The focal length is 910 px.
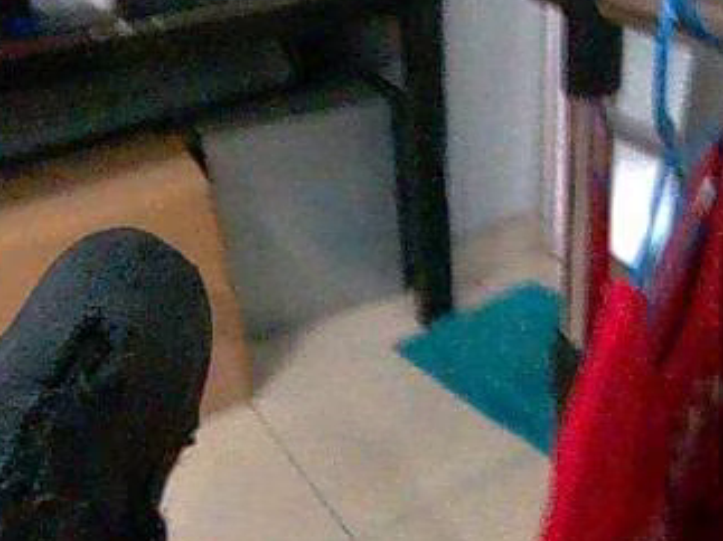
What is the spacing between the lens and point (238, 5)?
1.146 meters

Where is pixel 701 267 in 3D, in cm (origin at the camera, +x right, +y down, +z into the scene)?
(15.9, -0.2, 41.7)

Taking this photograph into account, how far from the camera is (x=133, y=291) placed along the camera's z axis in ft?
0.281

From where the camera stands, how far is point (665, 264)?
401mm

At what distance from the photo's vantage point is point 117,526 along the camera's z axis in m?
0.074

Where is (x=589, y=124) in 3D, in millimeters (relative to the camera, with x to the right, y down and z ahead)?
(98, -63, 381)

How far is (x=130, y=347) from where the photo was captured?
0.081 meters

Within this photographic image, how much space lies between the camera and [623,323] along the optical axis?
359mm

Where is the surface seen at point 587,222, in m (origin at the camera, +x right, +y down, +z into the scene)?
(0.097, -0.021, 0.385)

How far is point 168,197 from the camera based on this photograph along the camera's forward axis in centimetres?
122.3

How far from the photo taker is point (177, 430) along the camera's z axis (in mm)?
89

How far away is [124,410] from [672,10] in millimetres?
272

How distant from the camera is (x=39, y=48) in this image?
3.535 feet
